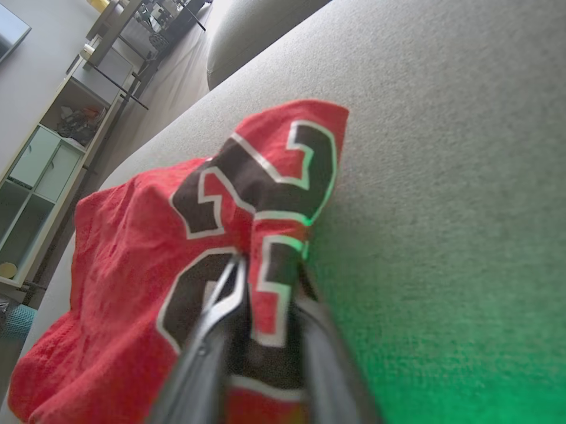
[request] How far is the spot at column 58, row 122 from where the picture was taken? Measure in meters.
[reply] 2.052 m
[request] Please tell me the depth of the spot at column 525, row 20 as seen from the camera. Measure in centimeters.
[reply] 11.4 cm
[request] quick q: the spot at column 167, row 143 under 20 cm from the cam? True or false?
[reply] false
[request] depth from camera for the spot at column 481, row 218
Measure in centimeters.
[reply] 9.2 cm
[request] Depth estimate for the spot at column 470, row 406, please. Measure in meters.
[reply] 0.075 m
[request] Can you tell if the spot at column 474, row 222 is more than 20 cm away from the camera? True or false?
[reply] false
